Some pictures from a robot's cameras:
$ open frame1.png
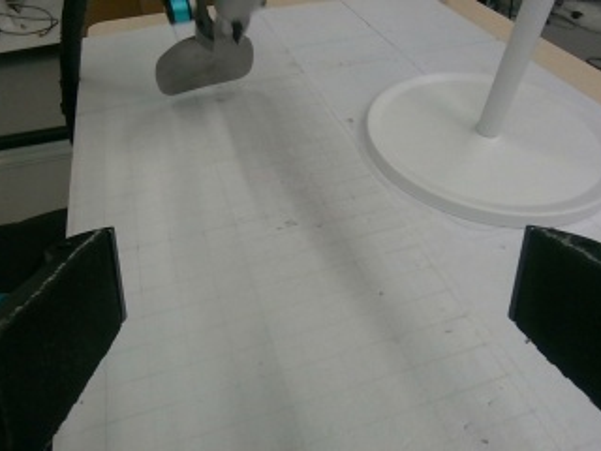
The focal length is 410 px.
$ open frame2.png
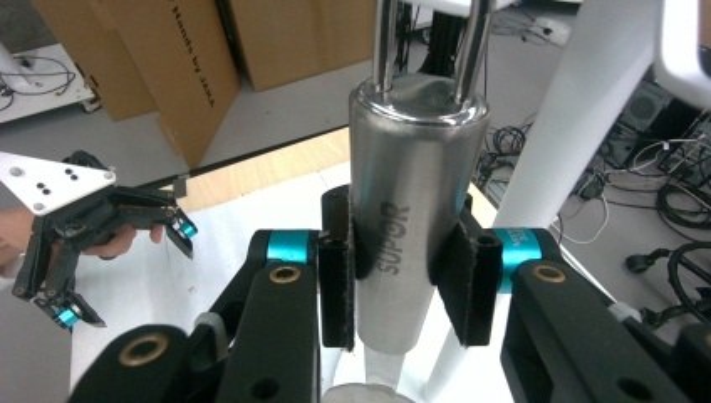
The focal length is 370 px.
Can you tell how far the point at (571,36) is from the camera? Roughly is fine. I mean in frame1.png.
196cm
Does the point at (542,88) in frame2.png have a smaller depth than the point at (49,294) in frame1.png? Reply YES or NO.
NO
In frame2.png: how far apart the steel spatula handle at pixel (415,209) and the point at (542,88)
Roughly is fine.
198cm
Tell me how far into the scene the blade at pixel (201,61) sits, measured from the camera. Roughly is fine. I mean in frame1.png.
36cm
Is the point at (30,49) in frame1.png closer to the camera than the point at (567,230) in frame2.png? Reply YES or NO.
NO
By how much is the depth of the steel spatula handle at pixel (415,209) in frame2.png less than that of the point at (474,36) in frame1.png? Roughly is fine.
44cm
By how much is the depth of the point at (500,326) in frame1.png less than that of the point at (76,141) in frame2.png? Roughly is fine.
136cm
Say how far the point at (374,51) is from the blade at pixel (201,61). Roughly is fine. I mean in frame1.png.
23cm
